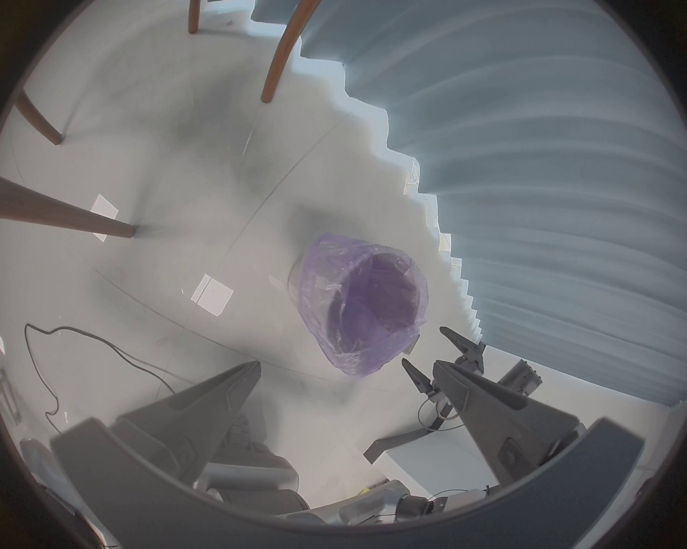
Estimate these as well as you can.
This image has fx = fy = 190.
Does pixel (247,236) or pixel (294,427) sit farther from the camera?
Pixel (294,427)
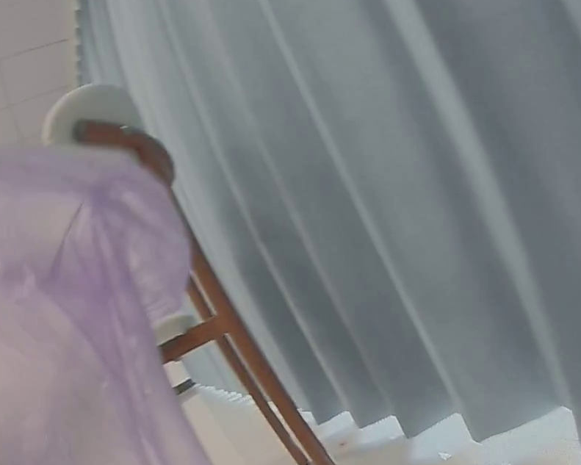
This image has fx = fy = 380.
Does pixel (563,281) or pixel (426,160) sit farther from the camera?
Pixel (426,160)
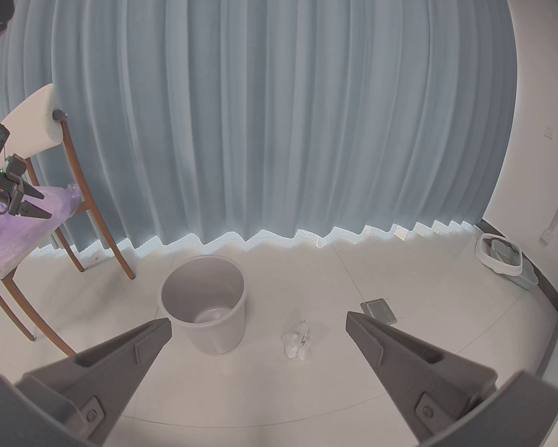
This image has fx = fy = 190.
Does pixel (293,383) or pixel (321,129) sit farther from the camera?
Pixel (321,129)
